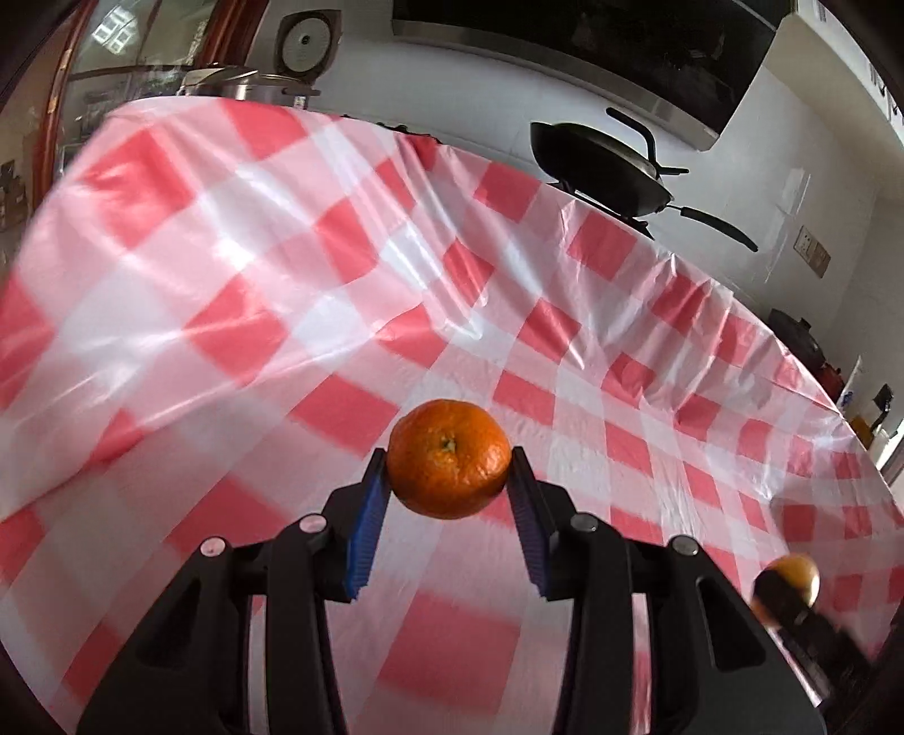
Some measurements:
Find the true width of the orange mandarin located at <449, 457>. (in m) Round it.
Approximately 0.04 m
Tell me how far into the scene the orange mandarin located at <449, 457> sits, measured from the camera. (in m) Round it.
Approximately 0.10 m
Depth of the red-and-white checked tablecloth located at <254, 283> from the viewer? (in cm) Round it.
Approximately 19 cm
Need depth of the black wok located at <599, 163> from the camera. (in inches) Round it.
Approximately 18 in
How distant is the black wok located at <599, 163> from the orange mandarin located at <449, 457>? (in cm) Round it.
Approximately 57 cm
